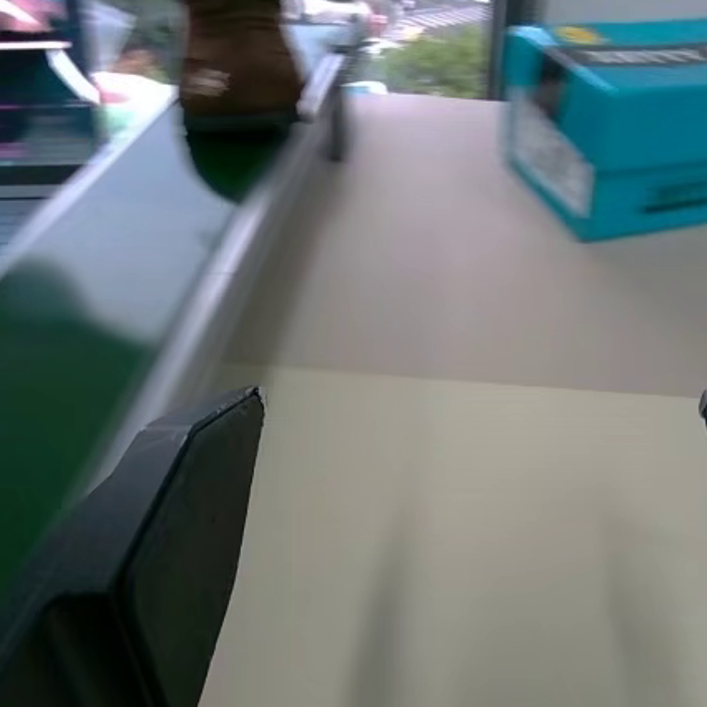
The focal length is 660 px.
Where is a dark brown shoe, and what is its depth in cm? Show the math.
Pixel: (243, 85)
Edge pixels: (185, 54), (291, 54)
Apparent size = 291 − 185 = 106 px
Real size ≈ 6.0 cm
Distance from the camera = focal length × real size ÷ apparent size = 660 × 6.0 ÷ 106 = 37.4 cm
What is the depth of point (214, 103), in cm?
36.6
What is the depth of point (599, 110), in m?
0.356
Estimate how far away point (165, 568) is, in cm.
6.6
